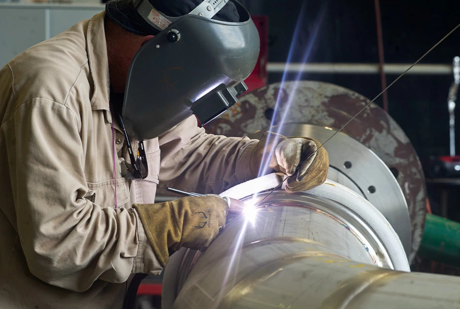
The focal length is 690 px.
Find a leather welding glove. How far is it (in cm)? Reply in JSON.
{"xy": [182, 223], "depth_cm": 137.9}
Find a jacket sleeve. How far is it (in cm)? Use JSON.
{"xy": [203, 159], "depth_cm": 180.6}
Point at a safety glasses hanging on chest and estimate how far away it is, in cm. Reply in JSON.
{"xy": [136, 159], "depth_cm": 155.0}
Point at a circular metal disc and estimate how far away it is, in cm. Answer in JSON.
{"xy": [335, 116], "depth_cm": 194.6}
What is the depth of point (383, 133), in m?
1.952
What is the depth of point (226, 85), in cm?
149.7
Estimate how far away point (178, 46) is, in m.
1.432
